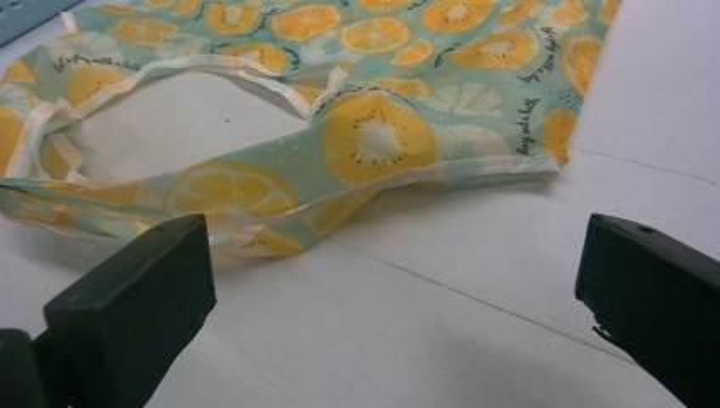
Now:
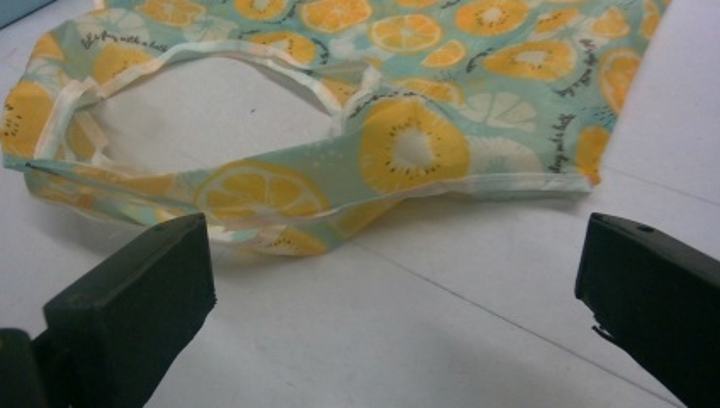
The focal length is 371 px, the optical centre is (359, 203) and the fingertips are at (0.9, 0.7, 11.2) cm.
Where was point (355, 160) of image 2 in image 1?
[320, 154]
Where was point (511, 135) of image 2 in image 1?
[477, 121]
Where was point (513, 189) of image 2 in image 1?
[483, 174]
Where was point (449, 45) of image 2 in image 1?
[416, 43]
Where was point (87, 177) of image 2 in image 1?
[56, 192]
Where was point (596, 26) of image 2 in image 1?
[556, 14]
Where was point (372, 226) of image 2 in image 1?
[348, 222]
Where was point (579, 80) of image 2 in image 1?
[543, 66]
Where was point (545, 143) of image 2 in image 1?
[511, 127]
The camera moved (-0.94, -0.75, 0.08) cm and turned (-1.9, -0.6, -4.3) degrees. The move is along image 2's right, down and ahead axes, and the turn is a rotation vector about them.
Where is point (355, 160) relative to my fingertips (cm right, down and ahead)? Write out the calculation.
Same point in image 1: (320, 154)
Lens distortion: small
With the camera's turn undone = (320, 154) rotated by (1.9, 0.6, 4.3) degrees = (328, 139)
Shift in x = 328 − 355 = -27 px
Pixels from centre = 328 − 359 = -31 px
Depth = (focal length × move right − pixels from centre × move ahead) / shift = (371 × (-0.94) − (-31) × 0.08) / (-27) = (-348.74 − (-2.48)) / (-27) = -346.26 / (-27) = 12.8 cm
Right of the camera = (x − centre x) × depth / focal length = (355 − 359) × 12.8 / 371 = -0.1 cm
Down from the camera = (y − centre y) × depth / focal length = (160 − 203) × 12.8 / 371 = -1.5 cm
Offset = (right, down, depth) − fingertips = (-0.1, -1.5, 12.8) − (0.9, 0.7, 11.2) = (-1.0, -2.2, 1.6) cm
Would the fingertips close on that exact spot? no
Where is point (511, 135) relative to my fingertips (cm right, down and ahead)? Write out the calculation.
Same point in image 1: (477, 121)
Lens distortion: small, but the point shifts too little to triangulate reliably
Depth ≈ 15.8 cm
Right of the camera = (x − centre x) × depth / focal length = (511 − 359) × 15.8 / 371 = 6.5 cm
Down from the camera = (y − centre y) × depth / focal length = (135 − 203) × 15.8 / 371 = -2.9 cm
Offset = (right, down, depth) − fingertips = (6.5, -2.9, 15.8) − (0.9, 0.7, 11.2) = (5.6, -3.6, 4.6) cm
Would the fingertips close on that exact spot? no
